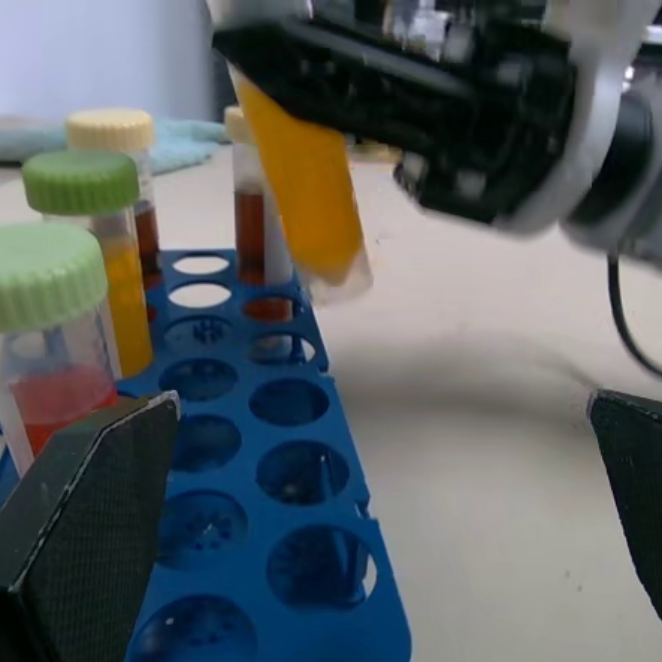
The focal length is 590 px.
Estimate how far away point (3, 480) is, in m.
0.18
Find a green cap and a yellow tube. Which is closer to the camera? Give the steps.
Green cap: at (17, 277), depth ~ 13.1 cm
Yellow tube: at (302, 153), depth ~ 17.8 cm
Compare the depths: 13.1 < 17.8
Closer to the camera: green cap
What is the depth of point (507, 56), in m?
0.17
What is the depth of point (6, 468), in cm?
18.7
